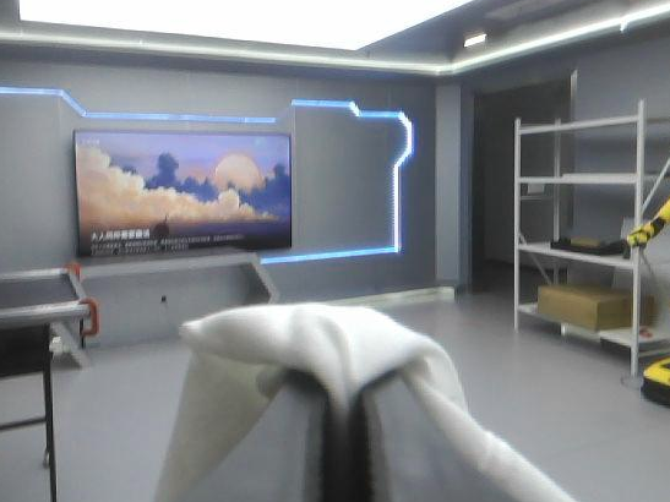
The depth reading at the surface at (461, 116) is 641 centimetres.
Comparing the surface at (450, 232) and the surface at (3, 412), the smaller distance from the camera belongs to the surface at (3, 412).
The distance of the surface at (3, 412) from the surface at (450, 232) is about 443 centimetres.
